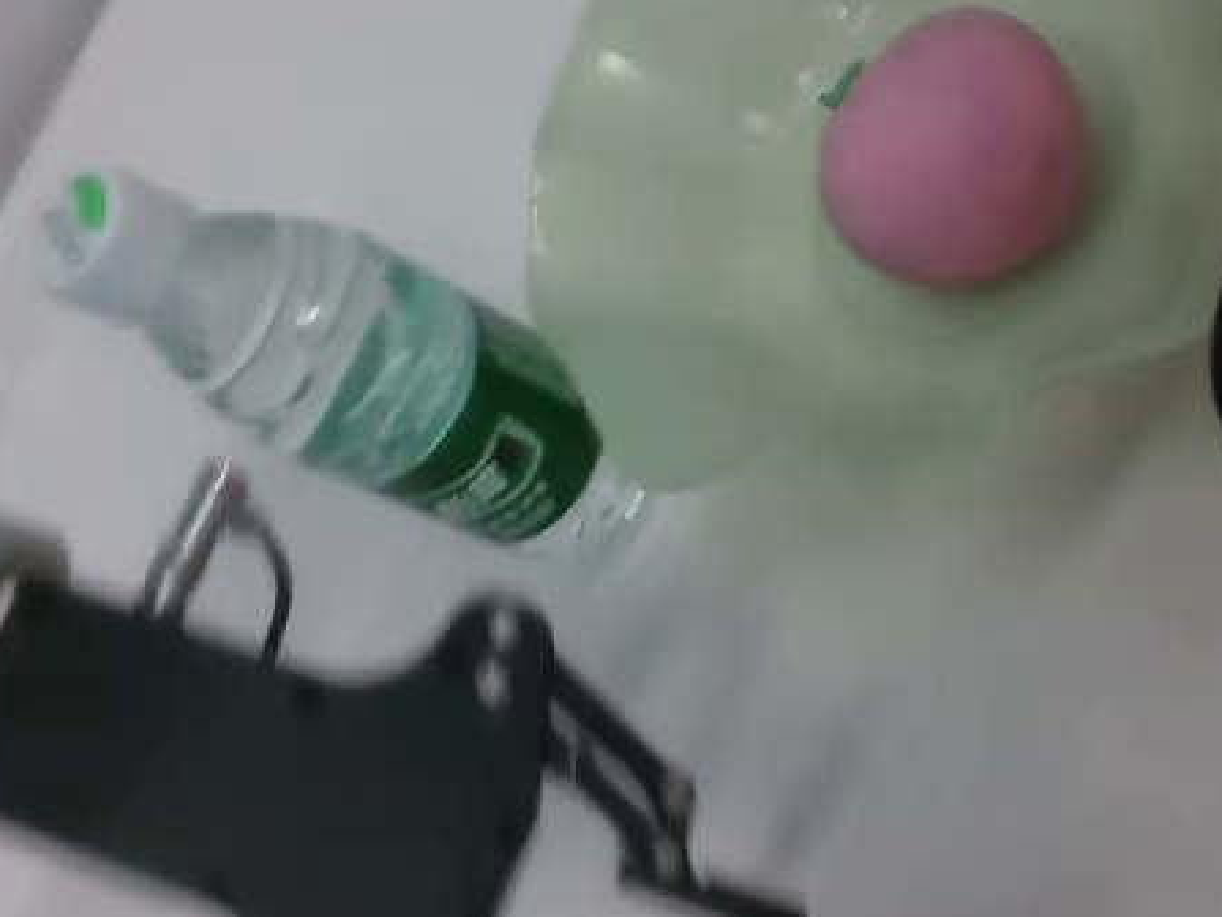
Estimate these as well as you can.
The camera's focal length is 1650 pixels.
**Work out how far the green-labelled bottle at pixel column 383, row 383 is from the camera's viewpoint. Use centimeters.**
39.2 cm

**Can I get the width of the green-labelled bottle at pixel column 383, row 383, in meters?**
0.055 m

